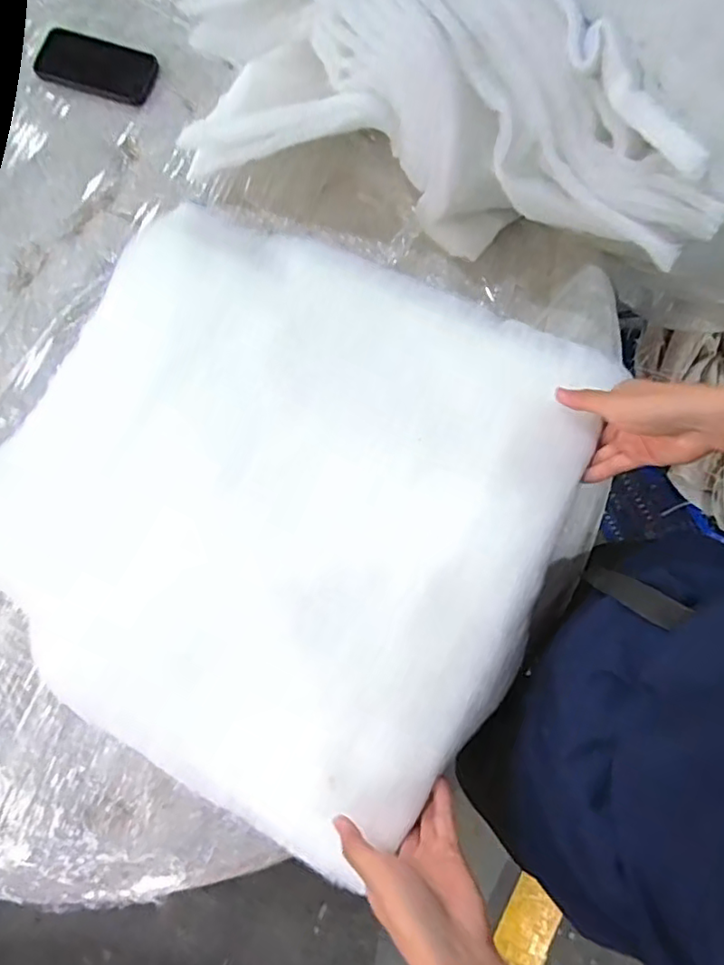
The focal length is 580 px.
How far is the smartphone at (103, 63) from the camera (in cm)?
74.7
